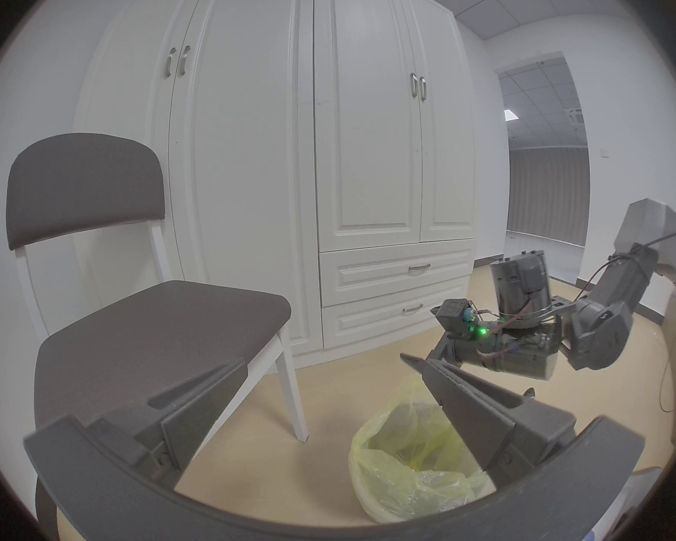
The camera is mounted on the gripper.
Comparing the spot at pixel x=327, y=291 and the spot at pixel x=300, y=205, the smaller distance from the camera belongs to the spot at pixel x=300, y=205.
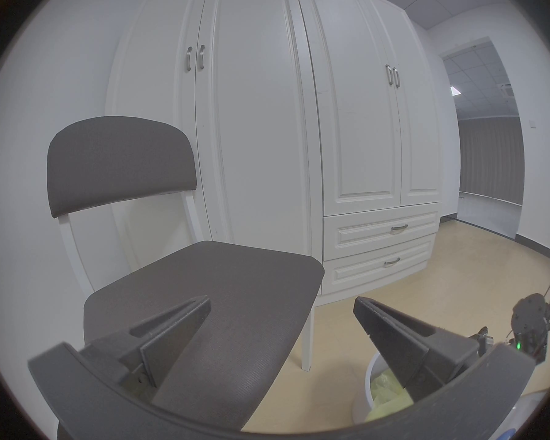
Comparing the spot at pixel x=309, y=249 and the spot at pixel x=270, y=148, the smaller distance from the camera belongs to the spot at pixel x=270, y=148.
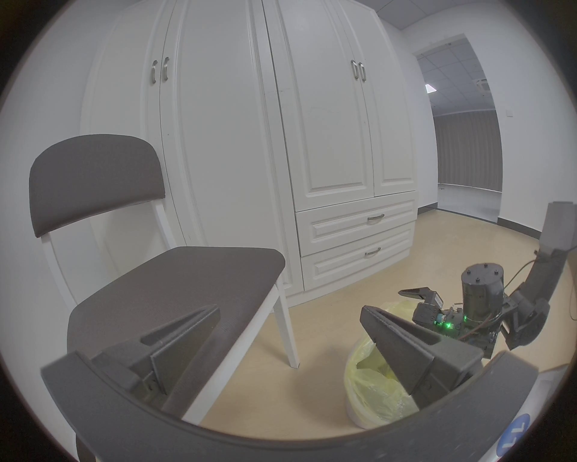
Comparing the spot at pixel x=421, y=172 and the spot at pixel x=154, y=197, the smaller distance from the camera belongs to the spot at pixel x=154, y=197.
